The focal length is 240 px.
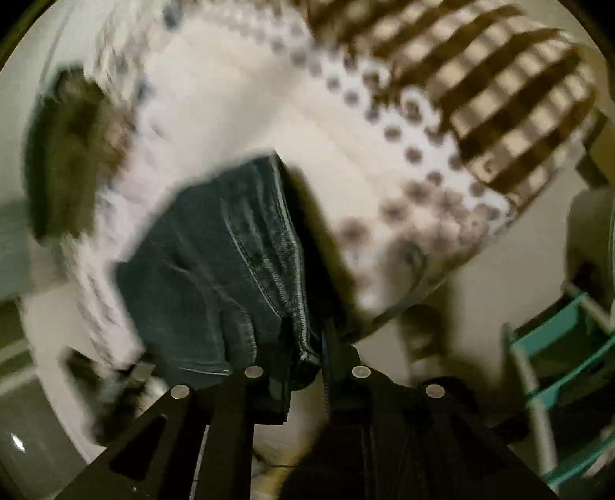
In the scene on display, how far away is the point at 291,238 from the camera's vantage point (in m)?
0.152

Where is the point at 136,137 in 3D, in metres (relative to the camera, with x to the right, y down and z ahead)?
(-0.240, -0.163, 0.249)

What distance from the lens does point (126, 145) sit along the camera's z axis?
26.5 centimetres

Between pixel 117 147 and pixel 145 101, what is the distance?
0.114m

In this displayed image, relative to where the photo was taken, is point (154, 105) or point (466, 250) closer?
point (466, 250)

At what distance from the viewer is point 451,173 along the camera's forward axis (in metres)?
0.130

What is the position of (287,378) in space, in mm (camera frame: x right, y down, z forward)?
(-7, 46, 78)

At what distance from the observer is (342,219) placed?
0.555 ft

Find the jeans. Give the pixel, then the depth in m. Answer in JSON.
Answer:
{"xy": [214, 271], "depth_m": 0.191}

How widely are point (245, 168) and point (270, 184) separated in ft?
0.088

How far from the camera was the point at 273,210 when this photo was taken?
15.7 centimetres

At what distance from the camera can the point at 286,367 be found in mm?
84

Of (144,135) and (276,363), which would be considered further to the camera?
(144,135)

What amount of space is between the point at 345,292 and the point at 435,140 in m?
0.128

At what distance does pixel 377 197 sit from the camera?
0.155 m

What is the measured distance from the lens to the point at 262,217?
0.162 m

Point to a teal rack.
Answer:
[564, 349]

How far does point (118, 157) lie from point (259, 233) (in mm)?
339

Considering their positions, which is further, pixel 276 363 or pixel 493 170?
pixel 493 170
